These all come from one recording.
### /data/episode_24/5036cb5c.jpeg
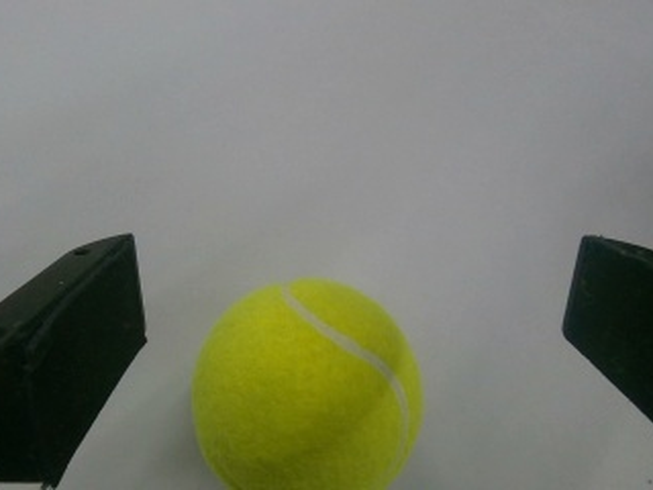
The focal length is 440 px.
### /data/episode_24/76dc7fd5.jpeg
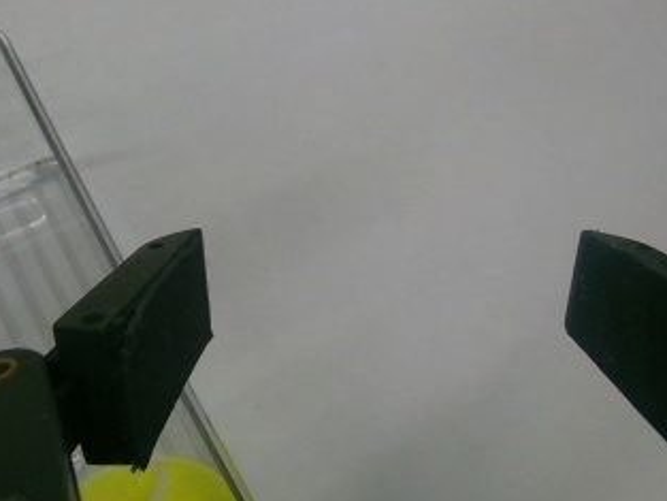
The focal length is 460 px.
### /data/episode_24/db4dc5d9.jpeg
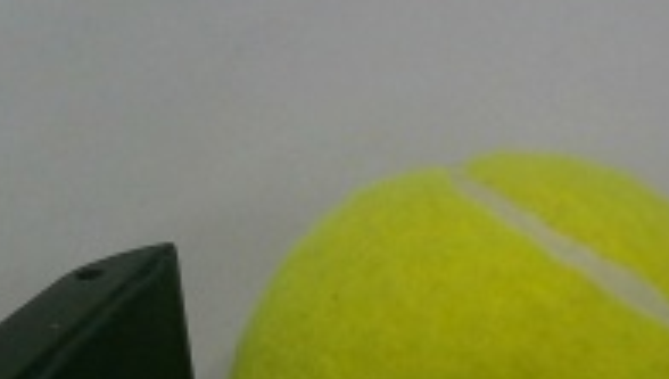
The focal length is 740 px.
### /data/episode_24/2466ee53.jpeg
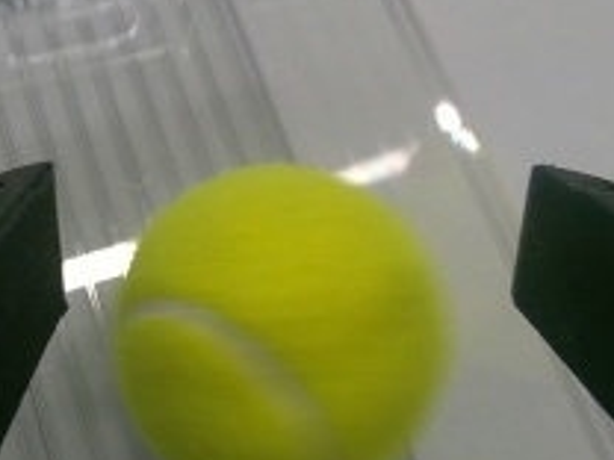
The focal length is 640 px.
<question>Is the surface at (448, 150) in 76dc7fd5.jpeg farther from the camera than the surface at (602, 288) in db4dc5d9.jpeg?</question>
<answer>Yes.</answer>
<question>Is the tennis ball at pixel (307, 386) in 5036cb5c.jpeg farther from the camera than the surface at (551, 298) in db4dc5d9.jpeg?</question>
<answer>Yes.</answer>
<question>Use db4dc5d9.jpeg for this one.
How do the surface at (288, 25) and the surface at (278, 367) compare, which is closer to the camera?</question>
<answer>surface at (278, 367)</answer>
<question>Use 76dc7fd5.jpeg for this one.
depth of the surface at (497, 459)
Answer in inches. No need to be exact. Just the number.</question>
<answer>8</answer>
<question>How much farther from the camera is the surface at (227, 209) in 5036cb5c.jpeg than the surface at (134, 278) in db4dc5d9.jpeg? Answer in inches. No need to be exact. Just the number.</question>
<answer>4</answer>
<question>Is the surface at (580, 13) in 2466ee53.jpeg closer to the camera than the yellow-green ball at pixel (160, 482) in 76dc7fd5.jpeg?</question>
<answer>No.</answer>
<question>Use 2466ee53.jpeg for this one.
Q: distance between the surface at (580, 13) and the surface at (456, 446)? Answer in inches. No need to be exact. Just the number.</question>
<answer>6</answer>
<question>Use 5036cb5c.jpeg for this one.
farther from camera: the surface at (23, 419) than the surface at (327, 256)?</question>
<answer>No.</answer>
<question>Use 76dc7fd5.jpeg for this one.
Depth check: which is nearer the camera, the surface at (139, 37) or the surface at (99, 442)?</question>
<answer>surface at (99, 442)</answer>
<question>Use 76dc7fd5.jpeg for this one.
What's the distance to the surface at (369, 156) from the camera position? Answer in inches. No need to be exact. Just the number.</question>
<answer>10</answer>
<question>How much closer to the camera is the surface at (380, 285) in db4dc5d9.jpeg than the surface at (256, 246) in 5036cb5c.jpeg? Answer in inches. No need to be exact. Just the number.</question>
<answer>4</answer>
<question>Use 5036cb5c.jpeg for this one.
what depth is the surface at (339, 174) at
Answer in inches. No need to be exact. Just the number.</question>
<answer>8</answer>
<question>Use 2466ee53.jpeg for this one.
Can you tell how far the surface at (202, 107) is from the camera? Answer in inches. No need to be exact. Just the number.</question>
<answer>7</answer>
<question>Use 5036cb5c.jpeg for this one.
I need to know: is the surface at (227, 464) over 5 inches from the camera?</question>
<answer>No.</answer>
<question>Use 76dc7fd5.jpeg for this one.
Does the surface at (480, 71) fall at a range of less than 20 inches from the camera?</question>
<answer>Yes.</answer>
